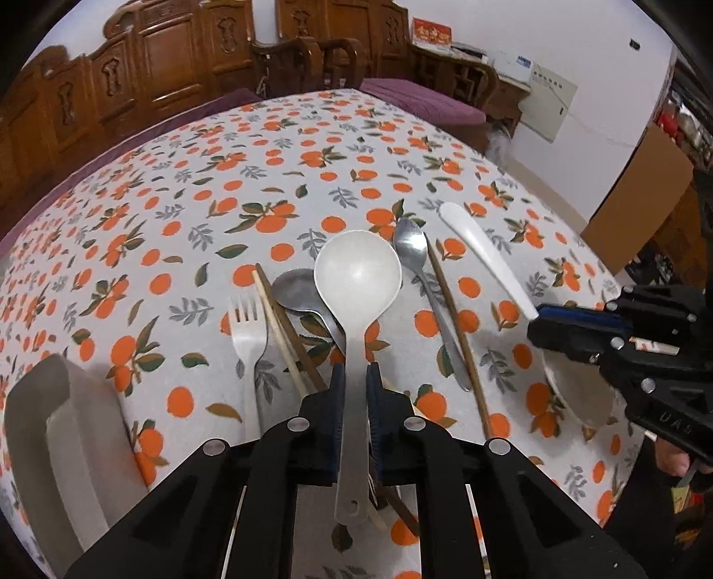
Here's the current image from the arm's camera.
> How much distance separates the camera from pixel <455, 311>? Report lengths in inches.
~7.7 inches
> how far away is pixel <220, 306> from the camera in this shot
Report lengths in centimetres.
~18.1 centimetres
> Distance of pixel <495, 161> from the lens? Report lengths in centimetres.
~134.9 centimetres
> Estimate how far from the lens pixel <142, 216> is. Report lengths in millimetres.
~226 millimetres
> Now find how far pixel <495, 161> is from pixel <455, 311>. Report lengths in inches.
~64.6 inches
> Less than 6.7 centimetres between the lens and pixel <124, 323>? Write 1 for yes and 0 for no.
0
